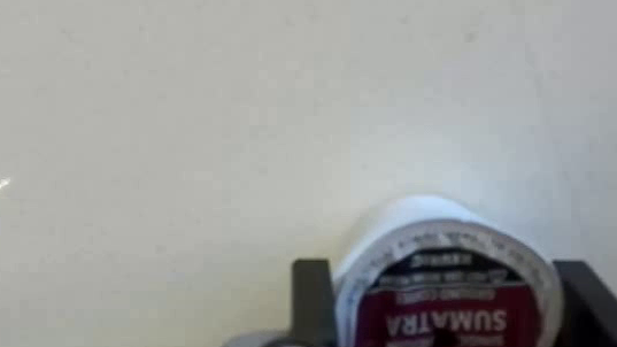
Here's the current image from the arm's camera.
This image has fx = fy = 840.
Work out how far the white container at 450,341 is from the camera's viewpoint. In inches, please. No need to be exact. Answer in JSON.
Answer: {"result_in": 6}
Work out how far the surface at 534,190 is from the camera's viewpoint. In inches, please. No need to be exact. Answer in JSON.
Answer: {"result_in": 8}
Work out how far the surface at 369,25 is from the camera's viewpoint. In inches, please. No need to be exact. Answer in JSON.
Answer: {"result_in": 7}
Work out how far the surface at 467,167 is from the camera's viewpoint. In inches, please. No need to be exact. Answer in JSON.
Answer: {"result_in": 8}
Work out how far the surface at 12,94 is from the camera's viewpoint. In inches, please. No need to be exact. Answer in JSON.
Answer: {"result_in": 7}
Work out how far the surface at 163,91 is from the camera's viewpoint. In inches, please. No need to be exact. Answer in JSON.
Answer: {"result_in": 7}
